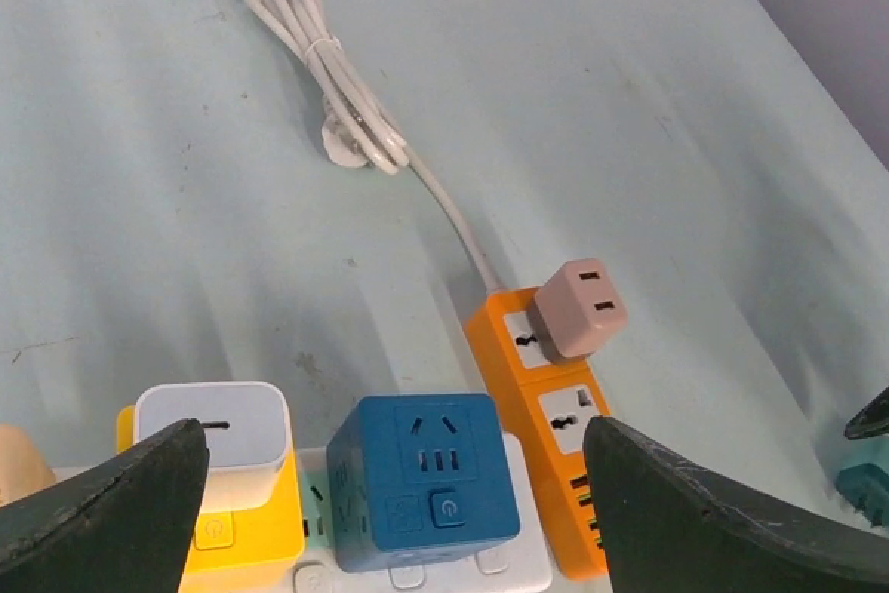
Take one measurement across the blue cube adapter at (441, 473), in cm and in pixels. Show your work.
Actual size ≈ 7.4 cm
Edge pixels: (330, 489), (508, 465)
Apparent size = √((508 − 330)² + (489 − 465)²) = 180 px
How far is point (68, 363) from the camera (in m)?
0.305
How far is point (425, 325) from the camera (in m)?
0.375
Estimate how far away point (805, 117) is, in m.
0.602
